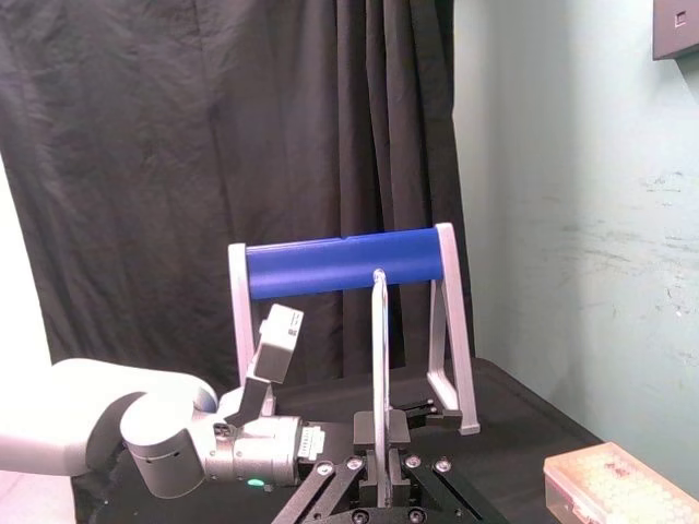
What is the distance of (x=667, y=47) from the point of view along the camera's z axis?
62.5 cm

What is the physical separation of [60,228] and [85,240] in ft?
0.317

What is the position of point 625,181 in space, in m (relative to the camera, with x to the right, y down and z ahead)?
(0.489, -0.157, 0.767)

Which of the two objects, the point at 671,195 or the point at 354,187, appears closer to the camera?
the point at 671,195

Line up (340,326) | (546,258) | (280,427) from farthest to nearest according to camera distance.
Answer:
(340,326)
(546,258)
(280,427)

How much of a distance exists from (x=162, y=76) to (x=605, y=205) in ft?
3.840

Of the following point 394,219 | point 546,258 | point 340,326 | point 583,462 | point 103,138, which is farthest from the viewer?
point 103,138

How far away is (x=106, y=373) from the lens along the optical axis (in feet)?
1.389

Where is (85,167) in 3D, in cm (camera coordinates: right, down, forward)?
(-80.5, -30.5, 128.1)

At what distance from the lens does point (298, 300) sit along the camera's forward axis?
46.79 inches

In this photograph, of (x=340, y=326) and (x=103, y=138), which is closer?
(x=340, y=326)

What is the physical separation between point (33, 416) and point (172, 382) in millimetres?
112

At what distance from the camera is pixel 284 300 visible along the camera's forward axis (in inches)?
47.30

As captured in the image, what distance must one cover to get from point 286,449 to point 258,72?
43.05 inches

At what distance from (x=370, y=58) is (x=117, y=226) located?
0.891 meters

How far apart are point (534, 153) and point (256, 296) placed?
77.2cm

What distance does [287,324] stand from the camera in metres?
0.304

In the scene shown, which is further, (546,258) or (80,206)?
(80,206)

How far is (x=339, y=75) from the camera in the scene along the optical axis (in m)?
1.045

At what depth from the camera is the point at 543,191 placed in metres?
0.993

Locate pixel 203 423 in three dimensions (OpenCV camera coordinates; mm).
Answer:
(-130, 134, 372)

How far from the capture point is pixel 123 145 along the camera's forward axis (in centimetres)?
125.1

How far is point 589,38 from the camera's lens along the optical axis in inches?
31.40
